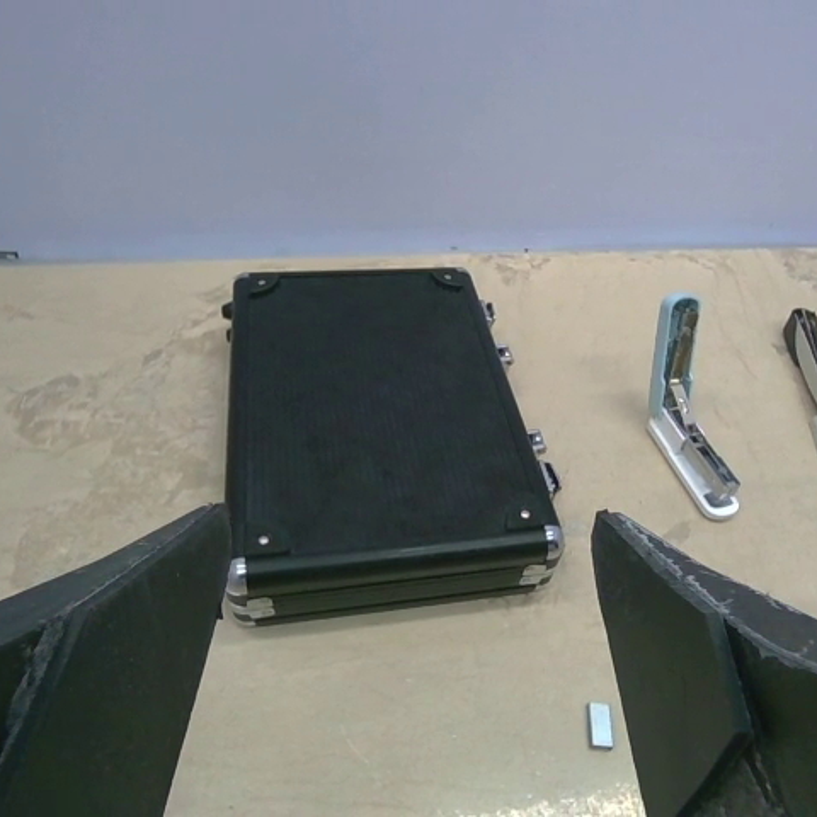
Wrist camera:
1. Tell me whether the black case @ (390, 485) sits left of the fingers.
Yes.
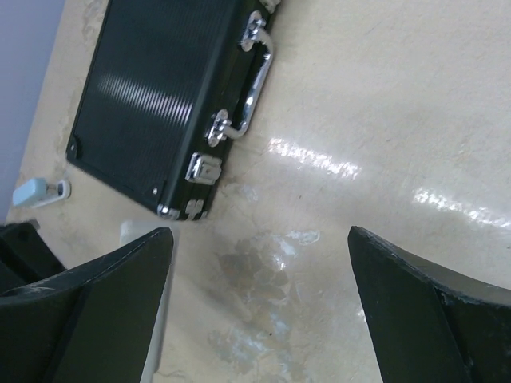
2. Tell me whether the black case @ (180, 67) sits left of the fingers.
Yes.
